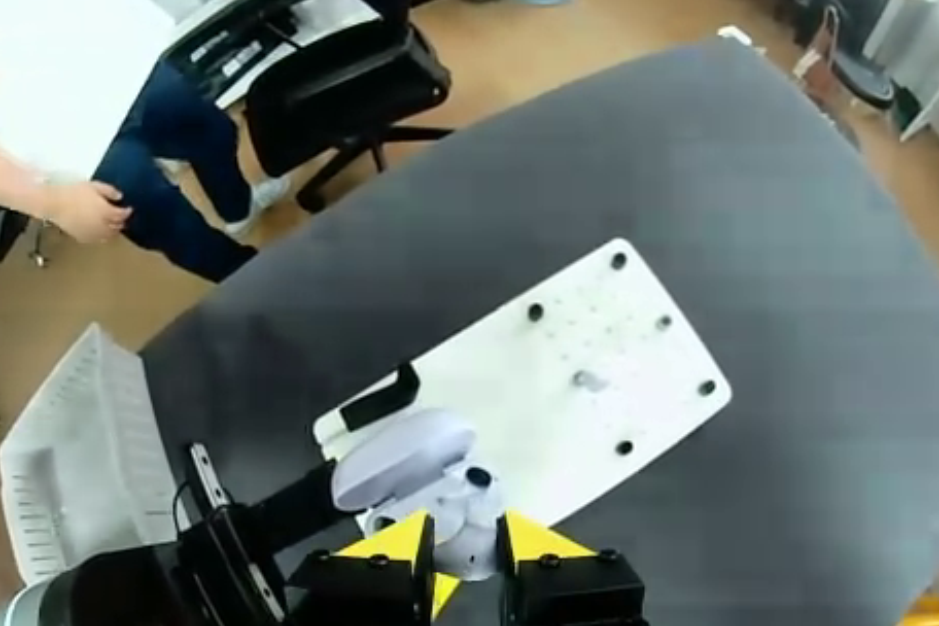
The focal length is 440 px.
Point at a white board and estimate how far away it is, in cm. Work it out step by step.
Position in the image: (567, 435)
Edge pixels: (507, 302), (619, 482)
Size in the image = √((619 − 507)² + (482 − 302)²) = 212 px
Actual size ≈ 16.0 cm
Distance from the camera = focal length × actual size ÷ size in the image = 440 × 16.0 ÷ 212 = 33.2 cm
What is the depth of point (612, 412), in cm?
30.9
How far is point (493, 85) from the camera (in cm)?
134.6
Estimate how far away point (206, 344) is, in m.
0.376
